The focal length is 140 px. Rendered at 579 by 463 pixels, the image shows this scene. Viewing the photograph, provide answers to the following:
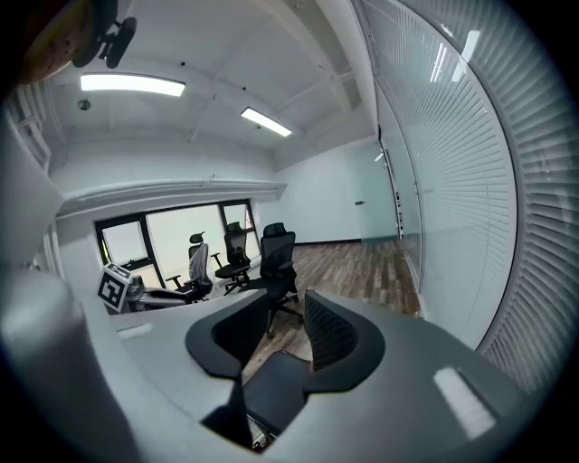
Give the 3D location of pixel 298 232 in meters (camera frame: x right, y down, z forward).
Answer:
(0.378, 0.134, 4.387)

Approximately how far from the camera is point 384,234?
294.9cm

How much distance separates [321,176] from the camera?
3.583 metres

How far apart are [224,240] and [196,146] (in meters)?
2.189

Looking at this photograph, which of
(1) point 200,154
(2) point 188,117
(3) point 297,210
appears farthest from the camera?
(3) point 297,210

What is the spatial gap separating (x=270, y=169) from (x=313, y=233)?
8.285 ft

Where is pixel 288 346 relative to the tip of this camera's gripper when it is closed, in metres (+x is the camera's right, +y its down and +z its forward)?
(0.023, 1.037, 0.911)

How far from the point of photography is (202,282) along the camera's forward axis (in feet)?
5.176

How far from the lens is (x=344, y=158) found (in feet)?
10.272

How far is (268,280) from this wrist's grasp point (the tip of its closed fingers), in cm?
151.0

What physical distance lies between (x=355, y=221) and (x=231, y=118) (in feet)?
12.612

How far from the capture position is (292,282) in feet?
4.588

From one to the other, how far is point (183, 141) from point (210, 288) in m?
2.969

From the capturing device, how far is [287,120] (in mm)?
2990

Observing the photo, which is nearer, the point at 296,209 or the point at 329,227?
the point at 329,227

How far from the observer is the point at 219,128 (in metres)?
2.533

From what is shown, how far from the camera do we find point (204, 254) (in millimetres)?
1676

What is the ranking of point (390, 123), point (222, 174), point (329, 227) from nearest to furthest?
point (390, 123), point (222, 174), point (329, 227)

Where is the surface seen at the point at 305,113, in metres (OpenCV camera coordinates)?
(0.486, -2.974, 2.856)

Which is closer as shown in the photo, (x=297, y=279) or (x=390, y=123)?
(x=390, y=123)

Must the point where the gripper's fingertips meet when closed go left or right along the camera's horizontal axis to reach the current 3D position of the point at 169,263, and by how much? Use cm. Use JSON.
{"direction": "left", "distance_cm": 227.2}

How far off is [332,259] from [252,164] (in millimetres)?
3348

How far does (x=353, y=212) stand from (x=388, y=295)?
239.0cm

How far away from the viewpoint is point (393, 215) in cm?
273.5

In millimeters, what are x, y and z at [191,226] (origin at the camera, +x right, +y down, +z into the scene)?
(-2069, -49, 2600)

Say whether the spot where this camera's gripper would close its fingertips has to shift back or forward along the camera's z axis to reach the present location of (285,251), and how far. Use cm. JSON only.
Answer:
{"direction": "forward", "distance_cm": 158.2}

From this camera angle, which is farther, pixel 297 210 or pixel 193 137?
pixel 297 210
